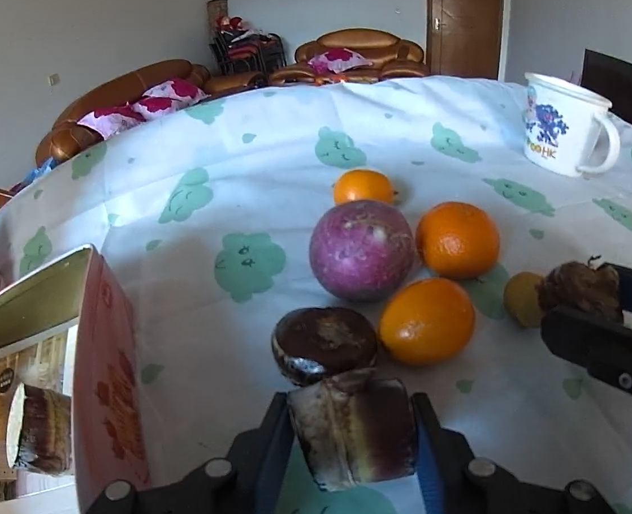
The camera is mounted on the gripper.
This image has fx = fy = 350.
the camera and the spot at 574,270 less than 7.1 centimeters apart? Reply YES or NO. NO
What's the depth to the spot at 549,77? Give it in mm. 288 millimeters, roughly.
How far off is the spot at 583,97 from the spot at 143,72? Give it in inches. Just about 130.3 inches.
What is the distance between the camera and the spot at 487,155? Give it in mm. Depth: 318 millimeters.
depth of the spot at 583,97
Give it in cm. It's roughly 22.7 centimeters from the lens.
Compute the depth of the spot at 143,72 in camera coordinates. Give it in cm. Estimated at 252.5 centimeters.
